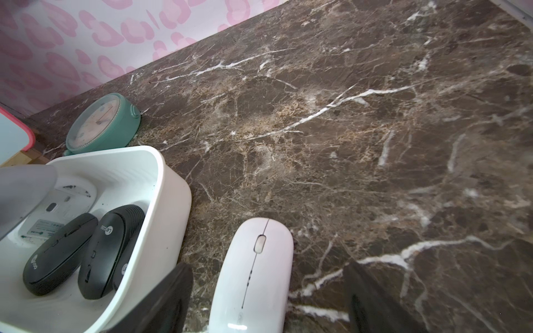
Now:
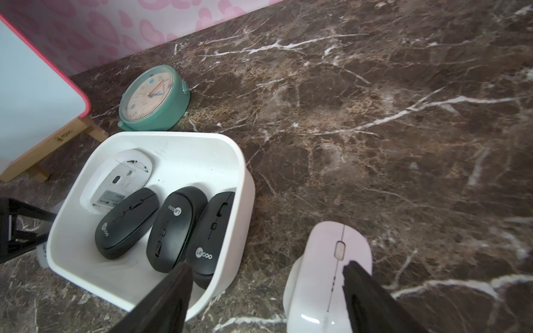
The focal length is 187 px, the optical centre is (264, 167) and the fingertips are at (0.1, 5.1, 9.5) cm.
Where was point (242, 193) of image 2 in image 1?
[160, 197]
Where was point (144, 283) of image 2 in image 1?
[75, 316]
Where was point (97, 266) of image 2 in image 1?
[23, 305]
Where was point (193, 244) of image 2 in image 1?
[123, 262]
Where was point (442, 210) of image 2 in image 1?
[358, 192]
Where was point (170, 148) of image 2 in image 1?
[107, 168]
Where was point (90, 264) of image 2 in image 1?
[16, 305]
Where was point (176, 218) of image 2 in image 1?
[107, 238]
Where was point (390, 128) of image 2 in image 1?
[313, 124]
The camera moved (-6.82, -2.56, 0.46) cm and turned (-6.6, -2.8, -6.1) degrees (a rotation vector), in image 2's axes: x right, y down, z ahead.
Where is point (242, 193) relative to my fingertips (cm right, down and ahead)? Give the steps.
Same point in image 1: (160, 197)
Lens distortion: small
With the camera's turn undone = (160, 197) rotated by (6.6, 2.8, 6.1) degrees = (171, 164)
Parallax in x = 171 - 242 = -71 px
Pixels from centre = 171 - 264 = -93 px
Depth = (focal length · move right - pixels from centre · move ahead) / parallax = (187 · (-6.82) - (-93) · 0.46) / (-71) = (-1275.34 - (-42.78)) / (-71) = -1232.56 / (-71) = 17.4 cm
Right of the camera = (x - centre x) · depth / focal length = (242 - 264) · 17.4 / 187 = -2.0 cm
Down from the camera = (y - centre y) · depth / focal length = (193 - 167) · 17.4 / 187 = 2.4 cm
From the fingertips = (right, down, depth) - fingertips = (-2.0, 2.4, 17.4) - (0.1, 5.1, 9.5) = (-2.1, -2.7, 7.9) cm
If I closed now, would that point be between the fingertips? no
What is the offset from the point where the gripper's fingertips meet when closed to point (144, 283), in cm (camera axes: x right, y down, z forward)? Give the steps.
Same point in image 1: (75, 316)
Lens distortion: small
With the camera's turn undone = (75, 316) rotated by (6.6, 2.8, 6.1) degrees = (93, 261)
Parallax in x = 93 - 144 = -51 px
Pixels from centre = 93 - 264 = -171 px
Depth = (focal length · move right - pixels from centre · move ahead) / parallax = (187 · (-6.82) - (-171) · 0.46) / (-51) = (-1275.34 - (-78.66)) / (-51) = -1196.68 / (-51) = 23.5 cm
Right of the camera ≈ -15.1 cm
Down from the camera ≈ 13.7 cm
From the fingertips = (right, down, depth) - fingertips = (-15.1, 13.7, 23.5) - (0.1, 5.1, 9.5) = (-15.2, 8.6, 14.0) cm
If I closed now, would that point be between the fingertips? no
